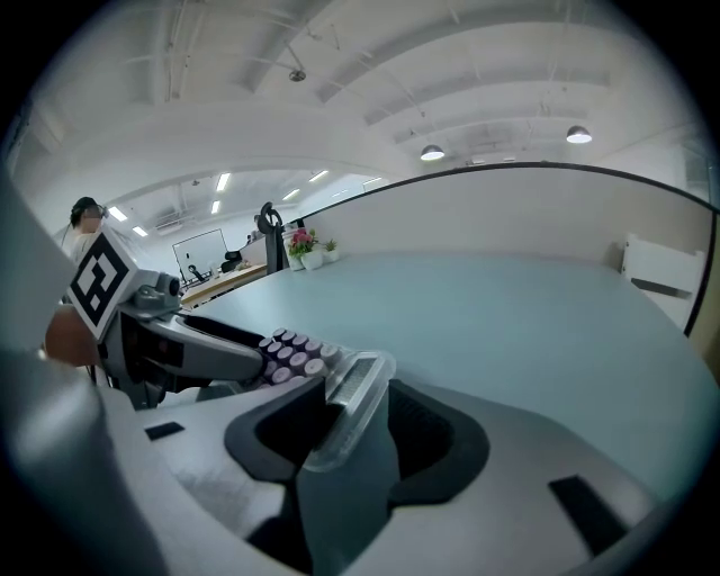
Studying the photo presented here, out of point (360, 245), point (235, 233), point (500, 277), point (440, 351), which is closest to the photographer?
point (440, 351)

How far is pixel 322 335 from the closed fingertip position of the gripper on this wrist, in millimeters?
137

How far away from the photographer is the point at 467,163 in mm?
4303

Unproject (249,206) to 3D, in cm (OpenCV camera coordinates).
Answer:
(-367.7, -289.4, 468.0)

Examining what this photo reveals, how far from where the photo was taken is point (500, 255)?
0.381 meters

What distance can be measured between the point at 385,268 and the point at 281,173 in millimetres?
5343

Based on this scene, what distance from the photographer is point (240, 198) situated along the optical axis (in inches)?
164.00

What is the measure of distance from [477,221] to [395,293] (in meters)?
0.360

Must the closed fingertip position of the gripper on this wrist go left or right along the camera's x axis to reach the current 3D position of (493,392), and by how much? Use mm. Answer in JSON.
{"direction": "right", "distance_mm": 119}

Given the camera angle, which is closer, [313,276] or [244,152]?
[313,276]

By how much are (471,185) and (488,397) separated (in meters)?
0.524

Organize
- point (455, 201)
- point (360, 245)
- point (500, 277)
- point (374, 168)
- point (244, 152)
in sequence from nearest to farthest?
point (500, 277)
point (455, 201)
point (360, 245)
point (244, 152)
point (374, 168)

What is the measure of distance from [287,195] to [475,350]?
6645 millimetres

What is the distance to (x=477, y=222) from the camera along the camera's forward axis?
16.35 inches

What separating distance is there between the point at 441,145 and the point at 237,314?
21.787 ft

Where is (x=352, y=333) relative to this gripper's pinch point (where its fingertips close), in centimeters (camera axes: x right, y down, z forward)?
(-0.3, 0.2, 12.2)

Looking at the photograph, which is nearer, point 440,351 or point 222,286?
point 440,351

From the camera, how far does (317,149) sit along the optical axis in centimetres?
247.9

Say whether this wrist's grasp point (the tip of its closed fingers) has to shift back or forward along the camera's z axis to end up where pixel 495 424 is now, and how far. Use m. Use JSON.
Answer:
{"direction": "back", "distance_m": 0.022}

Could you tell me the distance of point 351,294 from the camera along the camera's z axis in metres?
0.350

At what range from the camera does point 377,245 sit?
0.675 m

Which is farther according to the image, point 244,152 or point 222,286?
point 244,152

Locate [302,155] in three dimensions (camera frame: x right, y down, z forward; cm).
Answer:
(-97.7, -233.1, 232.0)

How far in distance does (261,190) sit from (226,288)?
5047mm

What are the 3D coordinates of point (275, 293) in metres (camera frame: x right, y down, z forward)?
(-0.248, -0.001, 0.465)

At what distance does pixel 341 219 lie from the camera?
2.421ft

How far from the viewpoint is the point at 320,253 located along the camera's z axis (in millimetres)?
622
